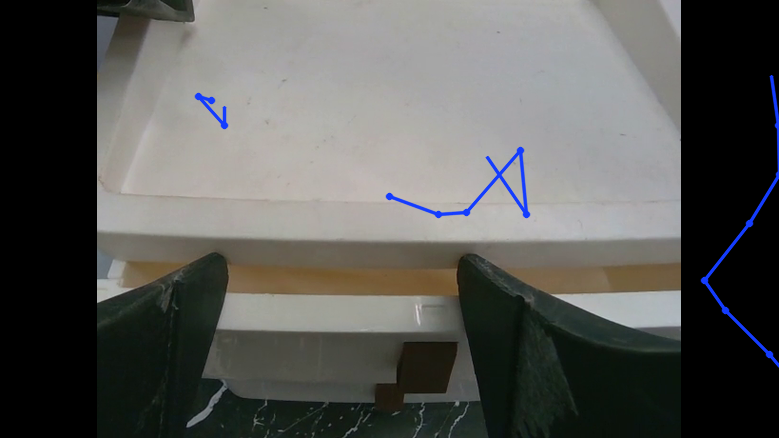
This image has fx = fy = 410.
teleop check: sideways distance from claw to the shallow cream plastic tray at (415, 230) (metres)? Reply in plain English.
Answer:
The sideways correction needed to align the end effector with the shallow cream plastic tray at (415, 230) is 0.026 metres right.
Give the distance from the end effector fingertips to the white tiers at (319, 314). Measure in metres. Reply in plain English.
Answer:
Right now, the white tiers at (319, 314) is 0.021 metres from the gripper tips.
